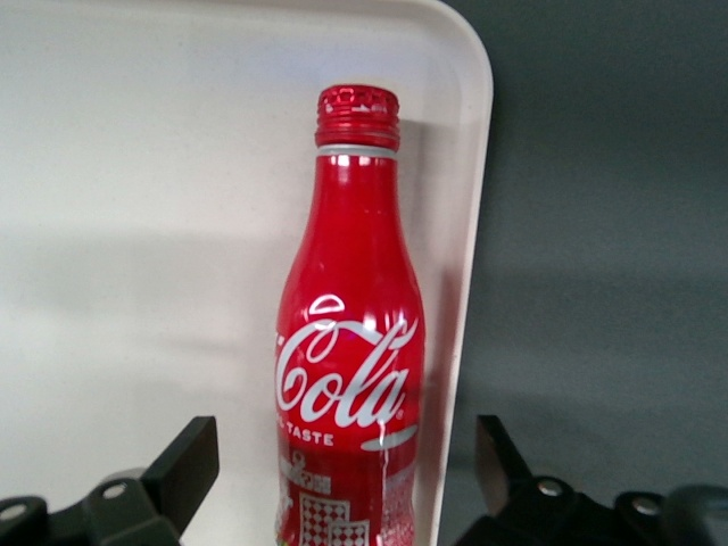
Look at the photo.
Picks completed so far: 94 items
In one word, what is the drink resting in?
Tray
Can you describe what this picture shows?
A red Coca-Cola bottle with a red cap lies in a white tray, with two black gripper fingers at the bottom corners of the view.
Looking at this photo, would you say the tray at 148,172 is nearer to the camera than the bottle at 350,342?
No.
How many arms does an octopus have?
An octopus has eight arms.
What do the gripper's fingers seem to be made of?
They look like black plastic or dark metal.
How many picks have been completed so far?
94 items
